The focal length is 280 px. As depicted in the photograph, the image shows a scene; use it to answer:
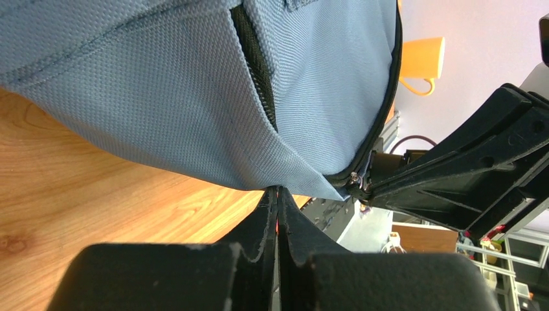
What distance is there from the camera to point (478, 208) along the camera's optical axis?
0.678 feet

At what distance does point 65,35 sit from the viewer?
0.07 meters

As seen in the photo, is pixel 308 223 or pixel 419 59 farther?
pixel 419 59

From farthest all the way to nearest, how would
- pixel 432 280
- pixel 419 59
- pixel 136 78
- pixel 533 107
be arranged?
1. pixel 419 59
2. pixel 533 107
3. pixel 136 78
4. pixel 432 280

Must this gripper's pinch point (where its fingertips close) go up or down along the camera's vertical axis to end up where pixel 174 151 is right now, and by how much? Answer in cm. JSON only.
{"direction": "up", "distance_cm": 2.0}

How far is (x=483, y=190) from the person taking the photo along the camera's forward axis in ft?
0.67

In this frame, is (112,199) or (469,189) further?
(469,189)

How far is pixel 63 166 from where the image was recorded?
0.13 m

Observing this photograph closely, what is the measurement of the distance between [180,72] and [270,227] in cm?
6.2

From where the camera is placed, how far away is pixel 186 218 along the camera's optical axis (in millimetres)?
196

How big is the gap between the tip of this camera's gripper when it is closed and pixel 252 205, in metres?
0.12

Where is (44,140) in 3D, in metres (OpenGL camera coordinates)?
(-0.104, 0.008, -0.122)

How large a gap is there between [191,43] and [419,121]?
77.9 cm

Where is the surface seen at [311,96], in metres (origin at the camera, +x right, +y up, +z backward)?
(0.020, 0.040, -0.180)

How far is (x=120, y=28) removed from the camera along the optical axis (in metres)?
0.08

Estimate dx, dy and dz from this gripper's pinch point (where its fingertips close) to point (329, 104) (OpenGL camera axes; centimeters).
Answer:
(3.7, 5.5, -4.7)

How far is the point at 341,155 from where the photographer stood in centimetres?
20.5

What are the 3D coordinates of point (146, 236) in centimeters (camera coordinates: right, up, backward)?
(-8.2, -4.8, -17.1)

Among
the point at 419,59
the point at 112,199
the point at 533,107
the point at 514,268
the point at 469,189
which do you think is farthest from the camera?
the point at 514,268

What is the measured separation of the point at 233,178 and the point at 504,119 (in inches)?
7.26

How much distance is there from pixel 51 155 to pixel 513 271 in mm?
5497

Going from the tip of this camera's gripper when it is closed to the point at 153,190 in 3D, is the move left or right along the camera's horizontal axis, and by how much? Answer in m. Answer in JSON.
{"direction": "left", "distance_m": 0.076}

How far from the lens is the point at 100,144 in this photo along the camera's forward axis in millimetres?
109

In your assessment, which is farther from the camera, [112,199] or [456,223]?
[456,223]

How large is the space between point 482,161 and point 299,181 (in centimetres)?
13.2

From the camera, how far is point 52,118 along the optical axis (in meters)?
0.12
